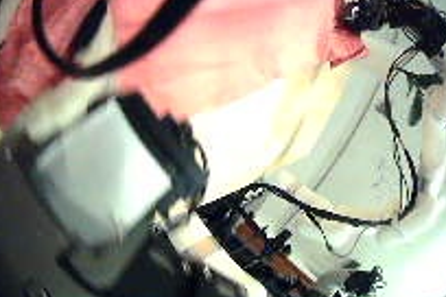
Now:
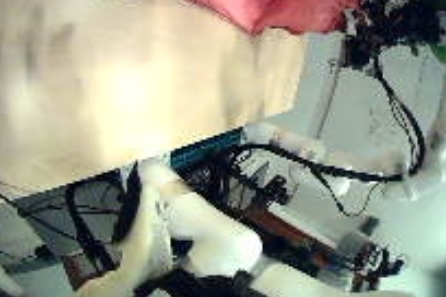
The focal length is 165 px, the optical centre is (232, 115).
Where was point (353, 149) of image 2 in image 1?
[353, 202]
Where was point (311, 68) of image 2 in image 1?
[333, 113]
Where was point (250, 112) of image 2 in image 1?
[273, 168]
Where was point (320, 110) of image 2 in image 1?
[332, 154]
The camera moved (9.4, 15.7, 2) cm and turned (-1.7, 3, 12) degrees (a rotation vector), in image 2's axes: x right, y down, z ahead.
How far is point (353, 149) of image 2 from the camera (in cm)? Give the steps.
Match in image 1: (353, 202)
Lens distortion: too large to triangulate
Estimated depth ≈ 109.6 cm
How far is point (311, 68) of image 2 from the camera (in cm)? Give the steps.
Match in image 1: (333, 113)
Lens distortion: too large to triangulate
Estimated depth ≈ 121.0 cm
